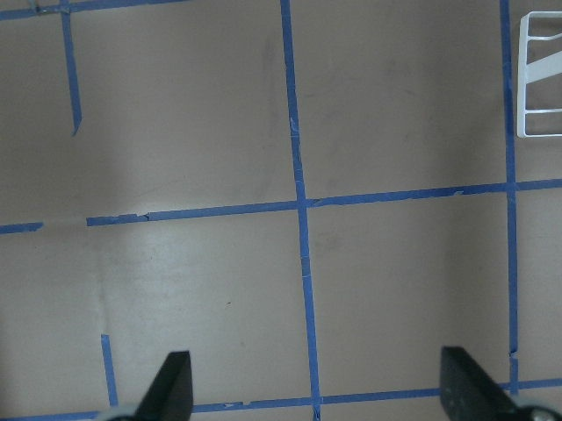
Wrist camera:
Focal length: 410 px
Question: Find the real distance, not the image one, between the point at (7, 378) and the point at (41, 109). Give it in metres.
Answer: I get 0.329 m.

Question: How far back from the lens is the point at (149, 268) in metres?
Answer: Estimated at 0.477 m.

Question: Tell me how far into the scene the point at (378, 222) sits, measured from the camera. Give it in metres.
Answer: Approximately 0.466 m.

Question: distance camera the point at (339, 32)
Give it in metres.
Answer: Close to 0.445 m.

